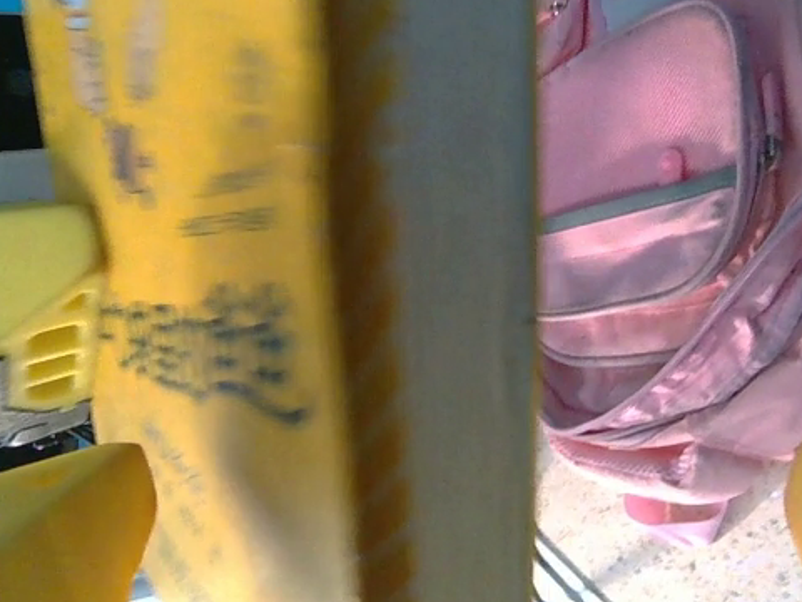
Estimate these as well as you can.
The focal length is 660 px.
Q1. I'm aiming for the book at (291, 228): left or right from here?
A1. left

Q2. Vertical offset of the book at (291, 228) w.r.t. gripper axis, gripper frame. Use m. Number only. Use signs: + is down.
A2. -0.04

